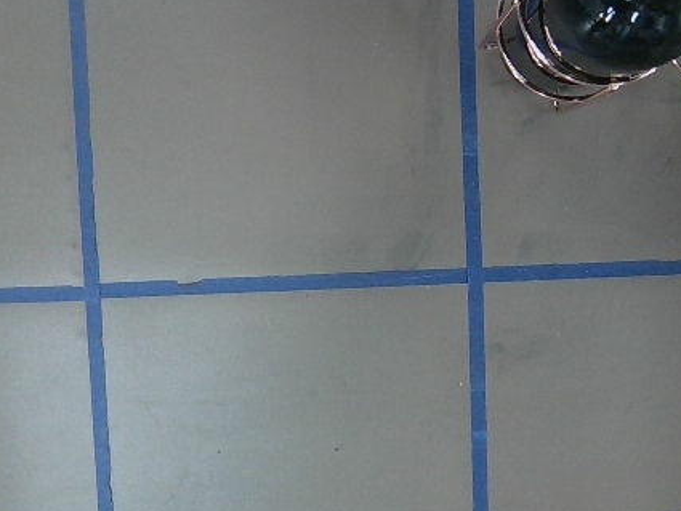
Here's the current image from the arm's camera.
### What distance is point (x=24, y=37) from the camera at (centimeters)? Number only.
47.2

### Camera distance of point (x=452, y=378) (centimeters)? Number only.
47.2

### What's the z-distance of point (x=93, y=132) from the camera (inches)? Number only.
18.7

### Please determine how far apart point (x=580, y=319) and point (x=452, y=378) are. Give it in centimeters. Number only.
9.0

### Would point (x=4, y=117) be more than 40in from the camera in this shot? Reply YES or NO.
NO

